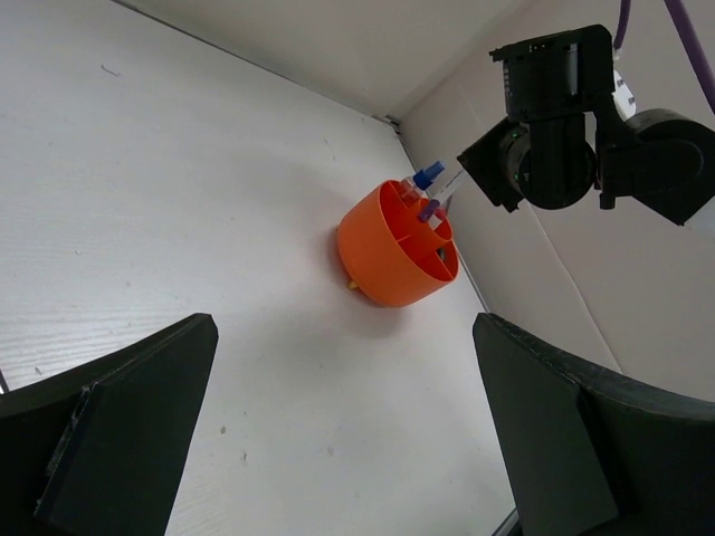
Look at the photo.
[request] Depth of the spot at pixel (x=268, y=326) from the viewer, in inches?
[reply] That's 16.4 inches.
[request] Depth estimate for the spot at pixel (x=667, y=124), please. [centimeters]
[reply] Around 28.4 centimeters.
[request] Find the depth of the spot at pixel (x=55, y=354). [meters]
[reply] The camera is 0.279 meters from the spot at pixel (x=55, y=354).
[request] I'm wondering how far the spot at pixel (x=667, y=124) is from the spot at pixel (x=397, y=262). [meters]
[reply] I get 0.271 meters.
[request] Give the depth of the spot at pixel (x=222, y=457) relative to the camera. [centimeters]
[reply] Somewhere near 32.4 centimeters.
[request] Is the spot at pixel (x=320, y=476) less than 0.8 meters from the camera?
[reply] Yes.
